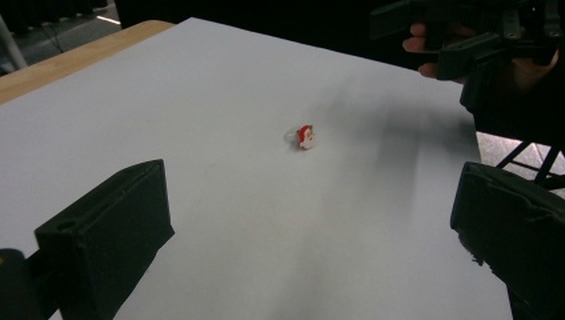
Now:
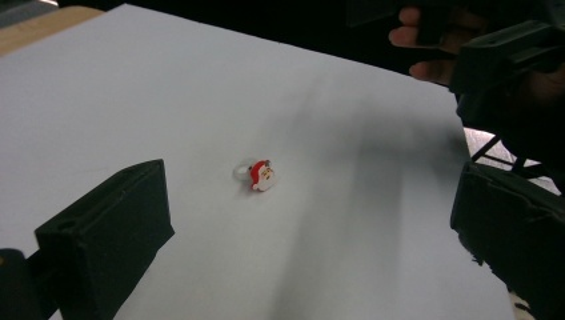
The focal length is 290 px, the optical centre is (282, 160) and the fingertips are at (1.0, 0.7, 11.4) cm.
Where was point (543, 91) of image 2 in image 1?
[522, 82]
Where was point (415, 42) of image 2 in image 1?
[423, 48]
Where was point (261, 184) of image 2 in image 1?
[306, 143]
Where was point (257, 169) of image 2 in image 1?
[303, 131]
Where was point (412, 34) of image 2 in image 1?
[420, 42]
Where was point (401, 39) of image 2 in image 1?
[412, 46]
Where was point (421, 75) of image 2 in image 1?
[429, 73]
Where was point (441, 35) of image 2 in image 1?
[443, 42]
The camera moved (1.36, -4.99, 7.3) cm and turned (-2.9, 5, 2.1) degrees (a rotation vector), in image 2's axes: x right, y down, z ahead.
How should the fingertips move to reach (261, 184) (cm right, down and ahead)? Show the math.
In image 1: (306, 143)
Lens distortion: small
Corrected for the turn = (306, 143) rotated by (2.9, -5, -2.1) degrees = (280, 128)
Shift in y = 128 - 184 = -56 px
Pixels from centre = 128 - 160 = -32 px
Depth = (focal length * move down - pixels from centre * move ahead) / shift = (290 * (-4.99) - (-32) * 7.3) / (-56) = (-1447.1 - (-233.6)) / (-56) = -1213.5 / (-56) = 21.7 cm
Right of the camera = (x - centre x) * depth / focal length = (261 - 282) * 21.7 / 290 = -1.6 cm
Down from the camera = (y - centre y) * depth / focal length = (184 - 160) * 21.7 / 290 = 1.8 cm
From the fingertips = (right, down, depth) - fingertips = (-1.6, 1.8, 21.7) - (1.0, 0.7, 11.4) = (-2.6, 1.1, 10.3) cm
Would the fingertips close on that exact spot? no
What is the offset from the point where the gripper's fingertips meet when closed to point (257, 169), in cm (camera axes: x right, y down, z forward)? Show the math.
In image 1: (303, 131)
Lens distortion: small
Corrected for the turn = (303, 131) rotated by (2.9, -5, -2.1) degrees = (276, 116)
Shift in y = 116 - 169 = -53 px
Pixels from centre = 116 - 160 = -44 px
Depth = (focal length * move down - pixels from centre * move ahead) / shift = (290 * (-4.99) - (-44) * 7.3) / (-53) = (-1447.1 - (-321.2)) / (-53) = -1125.9 / (-53) = 21.2 cm
Right of the camera = (x - centre x) * depth / focal length = (257 - 282) * 21.2 / 290 = -1.8 cm
Down from the camera = (y - centre y) * depth / focal length = (169 - 160) * 21.2 / 290 = 0.7 cm
From the fingertips = (right, down, depth) - fingertips = (-1.8, 0.7, 21.2) - (1.0, 0.7, 11.4) = (-2.8, 0.0, 9.8) cm
Would the fingertips close on that exact spot? no
